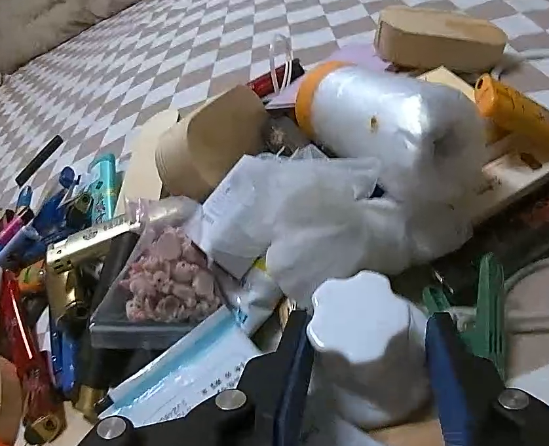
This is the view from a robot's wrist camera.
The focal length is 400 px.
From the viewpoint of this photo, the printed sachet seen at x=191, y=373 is 13.5 centimetres away.
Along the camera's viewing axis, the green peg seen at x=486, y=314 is 11.1 centimetres out.
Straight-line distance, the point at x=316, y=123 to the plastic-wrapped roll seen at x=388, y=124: 5.0 centimetres.
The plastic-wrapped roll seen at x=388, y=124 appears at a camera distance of 12.3 centimetres.
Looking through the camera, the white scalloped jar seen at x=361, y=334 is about 10.0 centimetres away.
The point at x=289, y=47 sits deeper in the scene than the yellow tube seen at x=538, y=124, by 20.8 centimetres.
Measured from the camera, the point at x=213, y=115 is 20.3 centimetres away.
